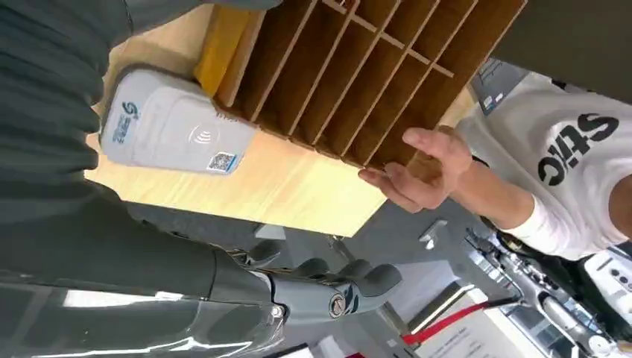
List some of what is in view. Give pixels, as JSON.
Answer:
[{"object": "sensor", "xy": [175, 133]}]

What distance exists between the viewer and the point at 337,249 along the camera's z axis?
2206 mm

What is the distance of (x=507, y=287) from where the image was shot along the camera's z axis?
3.226m

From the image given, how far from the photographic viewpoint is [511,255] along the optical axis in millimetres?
1814
